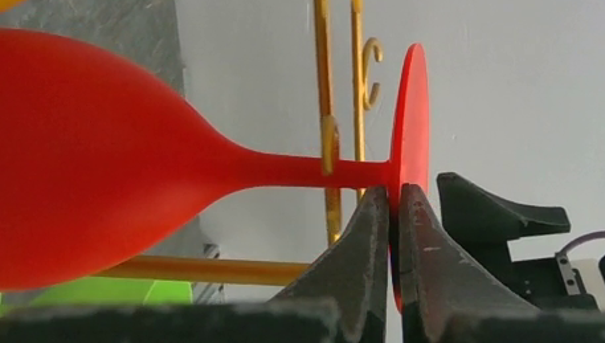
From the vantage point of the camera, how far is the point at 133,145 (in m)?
0.164

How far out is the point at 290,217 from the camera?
2.923ft

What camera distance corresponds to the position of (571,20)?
2.205ft

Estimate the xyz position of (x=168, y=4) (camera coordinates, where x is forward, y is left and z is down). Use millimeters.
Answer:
(749, 167, -212)

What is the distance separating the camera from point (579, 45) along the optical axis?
2.231ft

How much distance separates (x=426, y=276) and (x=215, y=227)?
0.859 m

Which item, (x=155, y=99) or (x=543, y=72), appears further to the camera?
(x=543, y=72)

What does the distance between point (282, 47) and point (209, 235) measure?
12.71 inches

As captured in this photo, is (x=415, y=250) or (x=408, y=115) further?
(x=408, y=115)

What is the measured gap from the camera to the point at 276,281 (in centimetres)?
25.3

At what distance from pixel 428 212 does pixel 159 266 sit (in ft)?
0.568

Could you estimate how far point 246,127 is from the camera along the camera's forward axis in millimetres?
847

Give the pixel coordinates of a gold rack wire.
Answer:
(327, 147)

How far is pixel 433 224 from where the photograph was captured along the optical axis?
0.108 metres

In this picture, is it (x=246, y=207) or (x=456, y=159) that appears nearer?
(x=456, y=159)

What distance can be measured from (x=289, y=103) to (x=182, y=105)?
0.645 metres

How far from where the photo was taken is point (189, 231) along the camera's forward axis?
2.848 feet

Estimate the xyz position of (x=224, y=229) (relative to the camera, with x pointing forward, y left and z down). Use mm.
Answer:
(927, 115, 88)
